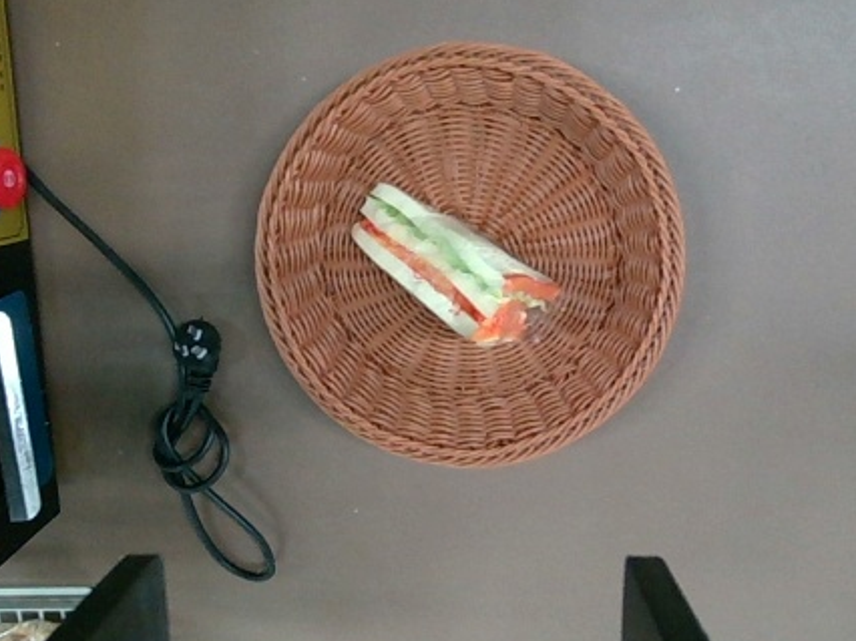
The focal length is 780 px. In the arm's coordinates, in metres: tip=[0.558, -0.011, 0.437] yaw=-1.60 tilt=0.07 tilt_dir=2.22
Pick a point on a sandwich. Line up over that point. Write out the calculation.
Sandwich: pixel (483, 294)
Going straight down, the gripper lands at: (465, 295)
Error right in the image ≈ 0.011 m
Error up in the image ≈ 0.001 m
Image right, in the arm's axes = (cos(yaw), sin(yaw)) = (cos(-1.60), sin(-1.60)) = (-0.029, -1.000)
Image up, in the arm's axes = (-sin(yaw), cos(yaw)) = (1.000, -0.029)
Move = error right · image right + error up · image up = 0.011 · (-0.029, -1.000) + 0.001 · (1.000, -0.029) = (0.001, -0.011) m
Target = tip + move = (0.558, -0.011) + (0.001, -0.011) = (0.559, -0.022) m
Length of the move = √(0.001² + (-0.011)²) = 0.011 m
Already lined up (within 0.02 m)? 0.011 < 0.02, so yes
